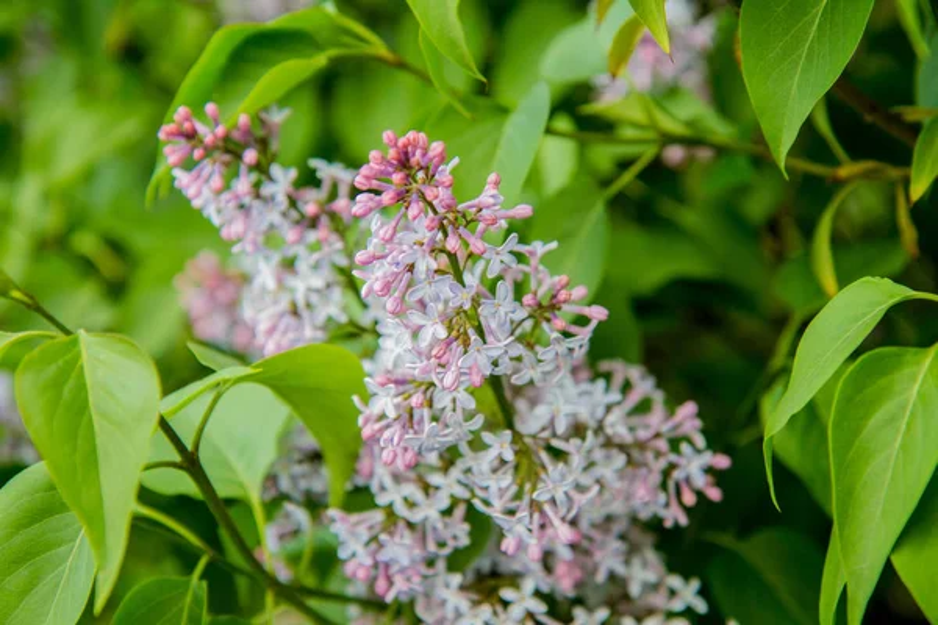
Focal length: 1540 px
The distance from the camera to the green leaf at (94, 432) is 387 millimetres.
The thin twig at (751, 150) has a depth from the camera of 530 millimetres.
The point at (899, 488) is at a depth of 394 millimetres.
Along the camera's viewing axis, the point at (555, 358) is 444 millimetres out.
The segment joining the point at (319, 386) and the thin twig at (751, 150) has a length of 177 millimetres.
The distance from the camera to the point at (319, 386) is 459 millimetres.
